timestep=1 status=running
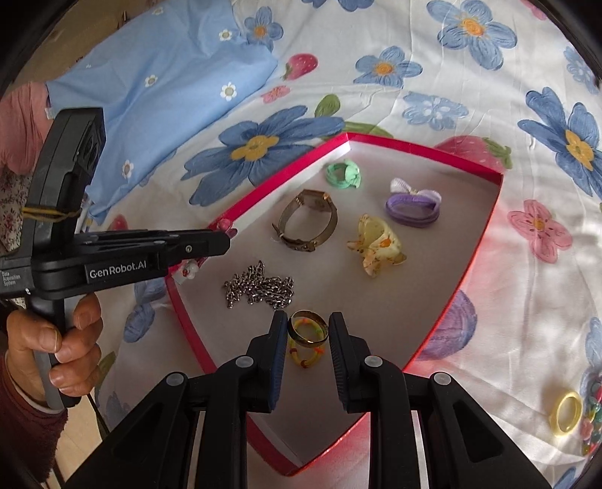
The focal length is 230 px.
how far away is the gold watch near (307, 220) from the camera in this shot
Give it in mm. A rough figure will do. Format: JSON {"value_mm": 222}
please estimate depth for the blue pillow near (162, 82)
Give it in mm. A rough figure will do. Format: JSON {"value_mm": 439}
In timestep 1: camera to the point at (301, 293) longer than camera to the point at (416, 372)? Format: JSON {"value": true}
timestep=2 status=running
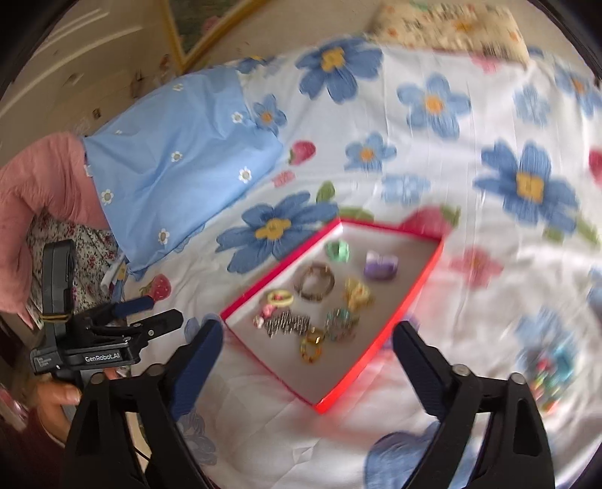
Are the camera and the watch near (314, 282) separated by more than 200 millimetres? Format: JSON {"value": true}
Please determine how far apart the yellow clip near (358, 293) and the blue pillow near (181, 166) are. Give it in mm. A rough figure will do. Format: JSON {"value_mm": 747}
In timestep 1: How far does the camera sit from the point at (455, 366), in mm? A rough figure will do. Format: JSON {"value_mm": 105}
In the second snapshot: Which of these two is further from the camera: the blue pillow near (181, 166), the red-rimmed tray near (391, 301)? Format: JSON {"value": "blue pillow"}
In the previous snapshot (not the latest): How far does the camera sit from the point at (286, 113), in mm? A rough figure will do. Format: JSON {"value_mm": 392}
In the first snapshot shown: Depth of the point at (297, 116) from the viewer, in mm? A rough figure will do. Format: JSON {"value_mm": 373}
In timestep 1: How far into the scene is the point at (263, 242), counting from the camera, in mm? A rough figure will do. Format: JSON {"value_mm": 221}
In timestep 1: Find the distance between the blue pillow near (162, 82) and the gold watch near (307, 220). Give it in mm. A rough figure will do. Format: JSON {"value_mm": 680}
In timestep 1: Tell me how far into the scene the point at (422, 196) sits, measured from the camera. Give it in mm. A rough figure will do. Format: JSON {"value_mm": 176}
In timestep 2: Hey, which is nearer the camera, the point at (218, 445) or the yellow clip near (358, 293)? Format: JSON {"value": "point at (218, 445)"}
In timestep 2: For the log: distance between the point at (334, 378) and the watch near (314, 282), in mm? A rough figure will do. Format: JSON {"value_mm": 165}
